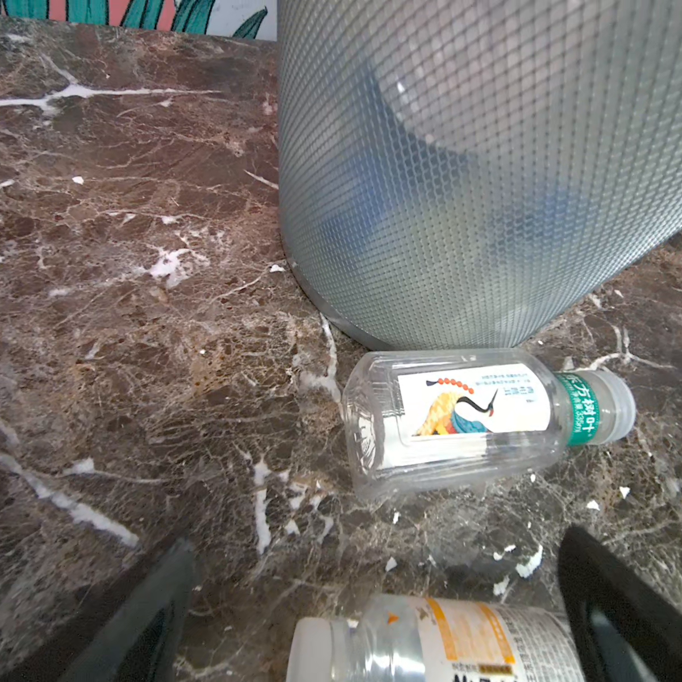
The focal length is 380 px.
Question: Moving sideways, through which edge could the green-banded bottle at x=477, y=419 leave the frame after the shorter trip: left or right?
Answer: right

Question: Suppose a grasp at the current spot misses the green-banded bottle at x=477, y=419. Seen from the camera, which side of the green-banded bottle at x=477, y=419 did the empty grasp land on, right or left?
Answer: left

Question: Looking from the bottom of the picture upward, is the green-banded bottle at x=477, y=419 seen later than the yellow-label bottle at x=434, y=644?
Answer: yes

